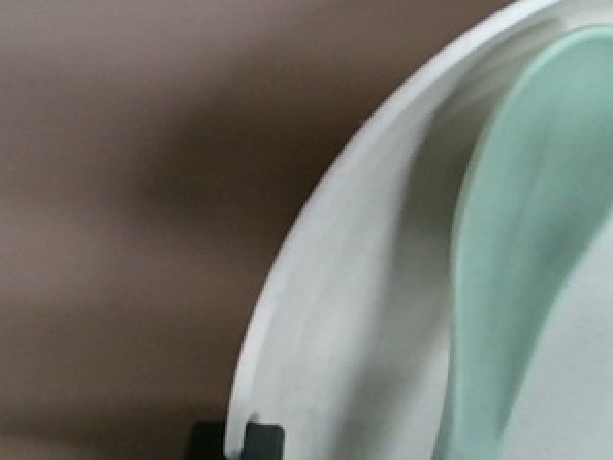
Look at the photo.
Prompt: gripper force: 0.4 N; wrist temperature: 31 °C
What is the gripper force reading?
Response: The gripper force reading is 0.4 N.

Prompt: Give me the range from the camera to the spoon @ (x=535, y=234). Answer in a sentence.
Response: From where the picture was taken, the spoon @ (x=535, y=234) is about 17.8 cm away.

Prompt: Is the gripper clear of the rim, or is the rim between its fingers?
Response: The rim is between the gripper's fingers.

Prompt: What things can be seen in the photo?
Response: There is a round white dish, a spoon-like utensil, a brown surface and the dark tips of the gripper.

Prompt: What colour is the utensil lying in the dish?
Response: Pale mint green

